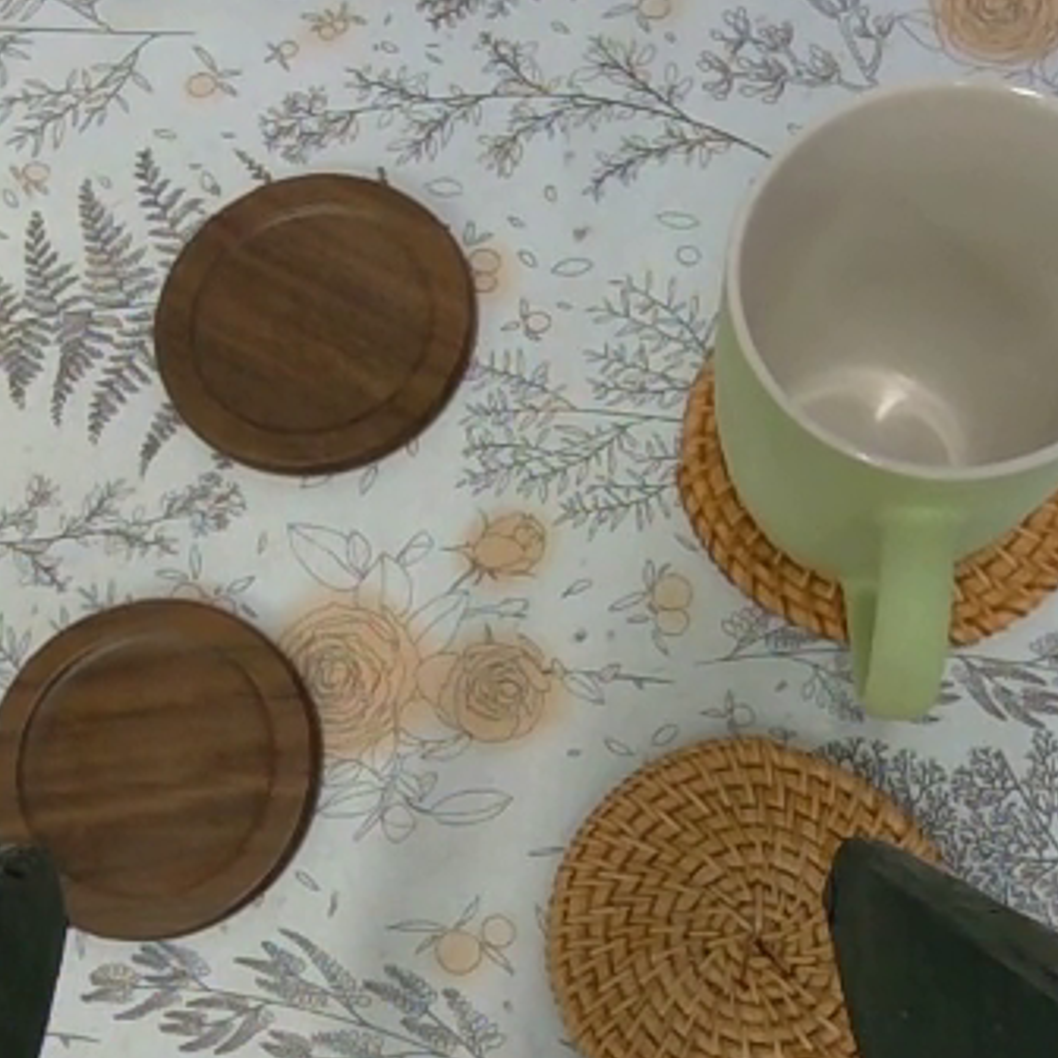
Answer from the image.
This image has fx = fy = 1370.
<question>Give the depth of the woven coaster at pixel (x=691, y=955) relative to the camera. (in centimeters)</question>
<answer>approximately 32.8 cm</answer>
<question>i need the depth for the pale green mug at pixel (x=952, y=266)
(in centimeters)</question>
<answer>approximately 29.5 cm</answer>
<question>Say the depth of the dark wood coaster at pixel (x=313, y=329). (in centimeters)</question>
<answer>approximately 37.7 cm</answer>
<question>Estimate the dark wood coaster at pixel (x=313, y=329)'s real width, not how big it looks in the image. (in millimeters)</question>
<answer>approximately 90 mm</answer>
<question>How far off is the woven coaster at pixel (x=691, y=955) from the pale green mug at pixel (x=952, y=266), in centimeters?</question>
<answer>approximately 16.7 cm</answer>
